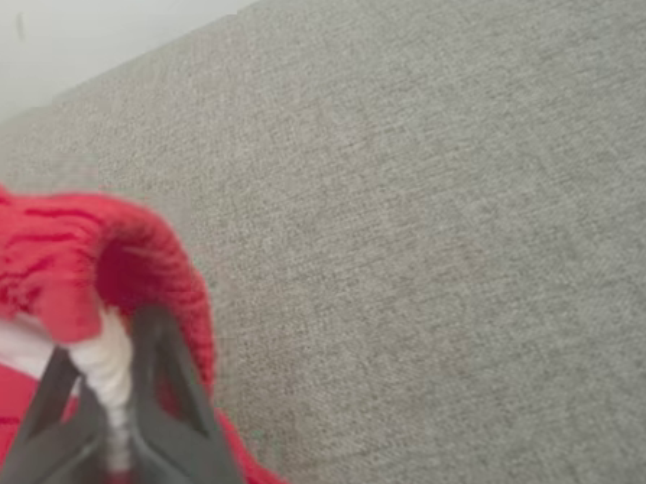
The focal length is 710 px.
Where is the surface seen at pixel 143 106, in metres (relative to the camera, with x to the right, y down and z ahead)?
(-0.070, -0.054, 0.277)

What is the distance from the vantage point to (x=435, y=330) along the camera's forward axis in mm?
153

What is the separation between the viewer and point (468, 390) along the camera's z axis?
14.1 centimetres

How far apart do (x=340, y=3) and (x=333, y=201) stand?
5.05 inches

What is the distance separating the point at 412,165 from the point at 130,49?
0.357m

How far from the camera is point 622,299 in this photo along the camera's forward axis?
0.484 feet

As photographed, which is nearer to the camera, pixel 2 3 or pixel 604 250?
pixel 604 250

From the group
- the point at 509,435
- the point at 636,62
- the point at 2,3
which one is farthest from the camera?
the point at 2,3

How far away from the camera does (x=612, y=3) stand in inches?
8.84

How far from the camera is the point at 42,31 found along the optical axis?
47.4 centimetres

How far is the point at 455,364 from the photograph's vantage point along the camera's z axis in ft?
0.479

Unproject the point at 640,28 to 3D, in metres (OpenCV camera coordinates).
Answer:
(0.079, -0.054, 0.211)

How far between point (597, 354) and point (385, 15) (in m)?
0.163

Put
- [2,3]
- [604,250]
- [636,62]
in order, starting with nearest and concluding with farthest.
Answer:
[604,250]
[636,62]
[2,3]

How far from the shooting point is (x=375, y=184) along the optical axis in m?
0.193

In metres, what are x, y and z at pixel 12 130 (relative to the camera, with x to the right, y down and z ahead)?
(-0.143, -0.053, 0.313)

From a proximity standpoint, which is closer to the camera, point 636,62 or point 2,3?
point 636,62

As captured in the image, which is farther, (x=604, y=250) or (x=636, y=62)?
(x=636, y=62)

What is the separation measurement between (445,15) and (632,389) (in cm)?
15.3

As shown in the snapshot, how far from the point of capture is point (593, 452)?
0.127 m

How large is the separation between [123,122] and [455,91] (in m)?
0.126

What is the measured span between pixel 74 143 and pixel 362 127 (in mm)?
124

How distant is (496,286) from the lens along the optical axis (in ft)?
0.515
